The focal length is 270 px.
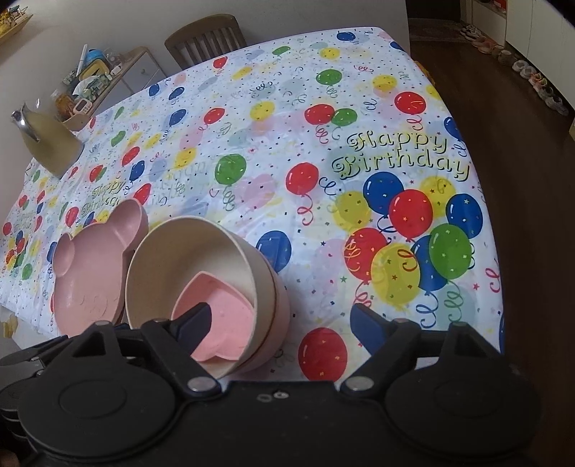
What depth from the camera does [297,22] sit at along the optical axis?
0.91 meters

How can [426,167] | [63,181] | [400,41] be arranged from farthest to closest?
[400,41] → [63,181] → [426,167]

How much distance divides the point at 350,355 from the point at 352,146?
0.23 metres

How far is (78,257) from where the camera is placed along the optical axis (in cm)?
31.7

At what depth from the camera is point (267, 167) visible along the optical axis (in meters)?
0.32

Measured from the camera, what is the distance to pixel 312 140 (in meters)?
0.31

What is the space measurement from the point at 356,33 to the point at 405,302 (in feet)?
1.81

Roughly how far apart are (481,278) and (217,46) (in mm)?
1366

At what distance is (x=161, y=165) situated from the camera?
39.6 centimetres

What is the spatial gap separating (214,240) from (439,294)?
0.18 metres

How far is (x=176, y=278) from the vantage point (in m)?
0.19

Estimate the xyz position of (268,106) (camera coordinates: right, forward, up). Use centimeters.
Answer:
(-2.1, 37.3, 21.2)

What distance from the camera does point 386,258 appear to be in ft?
0.74

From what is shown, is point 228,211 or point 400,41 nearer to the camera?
point 228,211

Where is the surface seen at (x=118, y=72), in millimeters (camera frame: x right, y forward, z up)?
(-776, 896, 819)

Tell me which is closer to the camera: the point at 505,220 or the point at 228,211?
the point at 228,211

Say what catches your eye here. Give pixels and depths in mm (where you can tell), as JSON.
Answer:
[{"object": "cream bowl", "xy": [194, 259], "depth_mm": 189}, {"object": "heart dish", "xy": [226, 313], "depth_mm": 186}, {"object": "chair", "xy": [207, 40], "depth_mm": 978}, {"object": "metal jug", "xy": [50, 144]}]

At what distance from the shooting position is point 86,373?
0.163 ft
